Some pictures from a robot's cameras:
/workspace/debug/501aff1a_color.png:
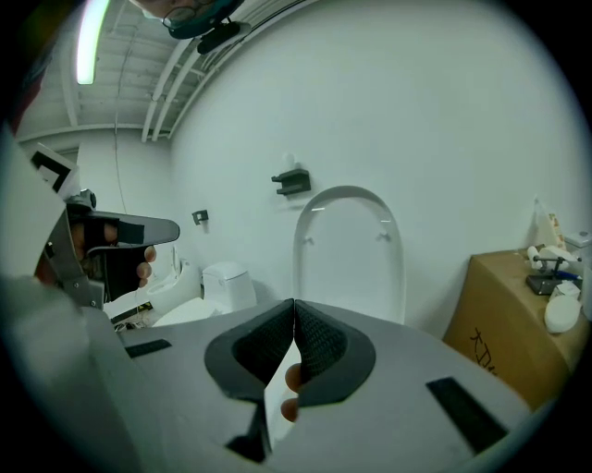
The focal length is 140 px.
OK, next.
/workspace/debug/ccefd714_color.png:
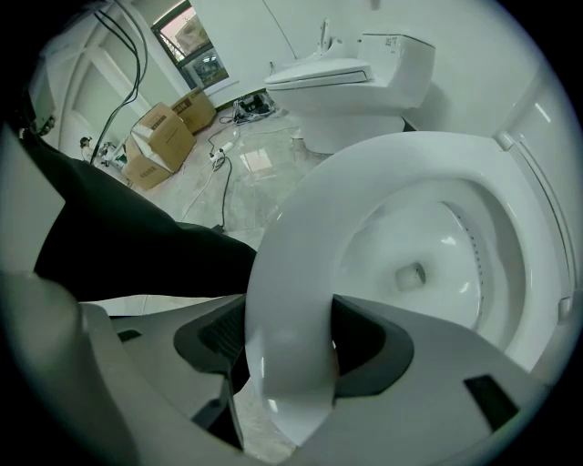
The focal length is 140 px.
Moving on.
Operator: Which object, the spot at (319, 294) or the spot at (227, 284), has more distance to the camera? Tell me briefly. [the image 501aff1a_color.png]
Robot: The spot at (227, 284) is further away.
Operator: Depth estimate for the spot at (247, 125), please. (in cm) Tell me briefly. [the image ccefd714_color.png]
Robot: About 111.0 centimeters from the camera.
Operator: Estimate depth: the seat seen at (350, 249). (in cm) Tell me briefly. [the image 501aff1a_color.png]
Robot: I'd say 44.5 centimeters.
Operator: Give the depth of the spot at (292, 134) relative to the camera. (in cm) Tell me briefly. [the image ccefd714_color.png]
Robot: About 88.0 centimeters from the camera.
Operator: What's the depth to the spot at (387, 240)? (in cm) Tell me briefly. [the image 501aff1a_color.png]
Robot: It's 38.8 centimeters away.
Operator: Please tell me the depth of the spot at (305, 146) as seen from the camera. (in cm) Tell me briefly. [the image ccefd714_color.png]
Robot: Roughly 78.2 centimeters from the viewpoint.
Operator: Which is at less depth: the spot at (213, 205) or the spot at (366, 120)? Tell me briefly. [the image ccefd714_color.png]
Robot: The spot at (366, 120), by the look of it.
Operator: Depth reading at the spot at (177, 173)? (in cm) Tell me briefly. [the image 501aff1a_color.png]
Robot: Its depth is about 153.0 centimeters.
